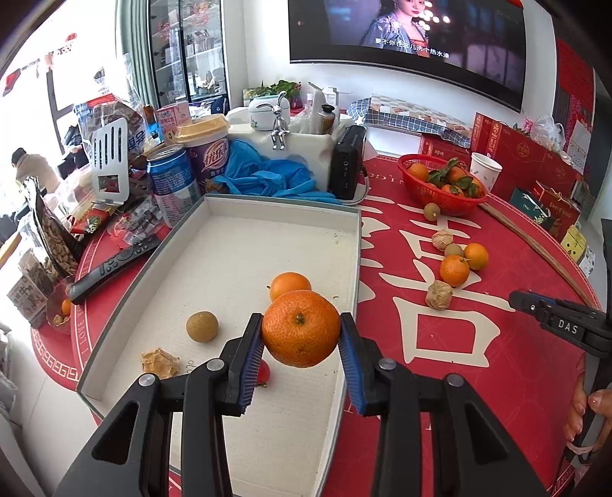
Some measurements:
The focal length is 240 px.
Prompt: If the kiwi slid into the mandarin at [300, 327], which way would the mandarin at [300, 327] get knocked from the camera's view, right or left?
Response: right

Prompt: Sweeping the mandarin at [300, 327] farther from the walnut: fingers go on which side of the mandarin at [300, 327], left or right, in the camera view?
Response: left

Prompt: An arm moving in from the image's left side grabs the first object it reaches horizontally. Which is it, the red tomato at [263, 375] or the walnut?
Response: the walnut

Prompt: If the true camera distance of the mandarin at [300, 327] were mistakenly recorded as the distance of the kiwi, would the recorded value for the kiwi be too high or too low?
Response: too low

